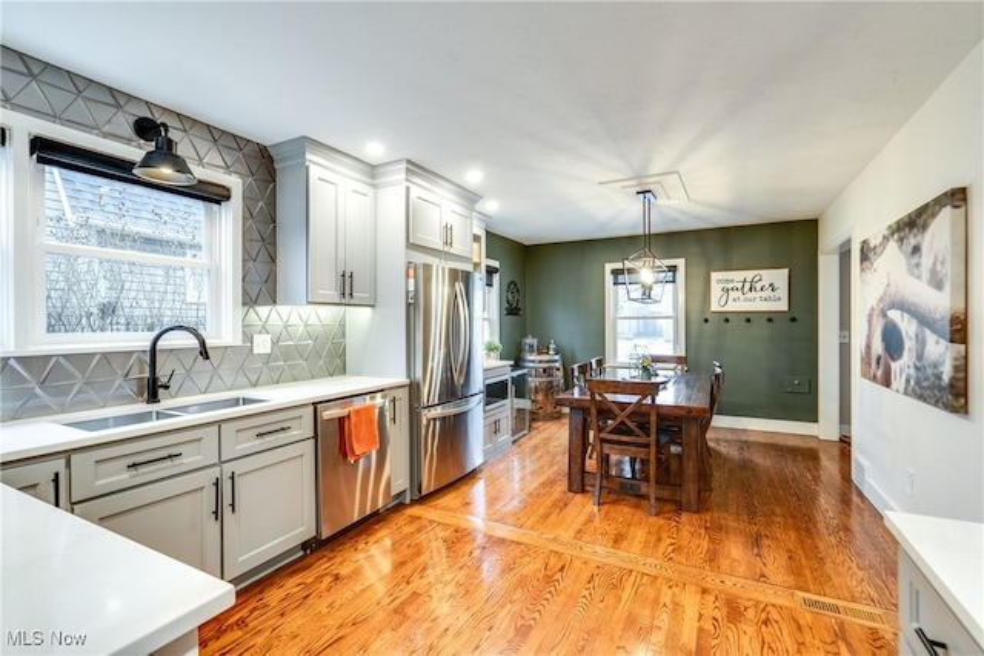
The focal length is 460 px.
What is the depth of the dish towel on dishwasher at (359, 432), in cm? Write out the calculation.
Opposite edges: (359, 405), (359, 460)
Actual size: about 33.0 cm
Apparent size = 460 - 405 = 55 px
Distance from the camera = focal length * actual size / apparent size = 460 * 33.0 / 55 = 276.0 cm
